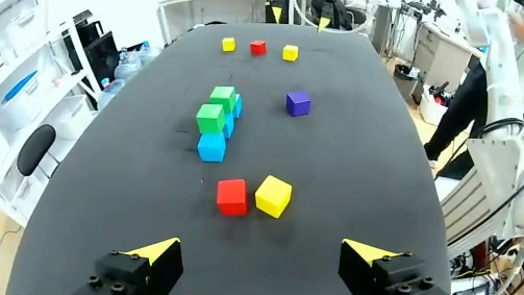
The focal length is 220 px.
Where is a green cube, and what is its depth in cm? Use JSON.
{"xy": [211, 115], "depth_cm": 27.4}
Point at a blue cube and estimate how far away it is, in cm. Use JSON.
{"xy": [211, 146], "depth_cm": 28.1}
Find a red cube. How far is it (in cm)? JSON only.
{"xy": [232, 198], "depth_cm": 23.1}
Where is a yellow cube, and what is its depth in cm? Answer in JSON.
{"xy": [272, 196], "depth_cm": 22.9}
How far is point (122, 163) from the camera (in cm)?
30.7
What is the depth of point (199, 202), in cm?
26.1
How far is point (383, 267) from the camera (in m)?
0.064
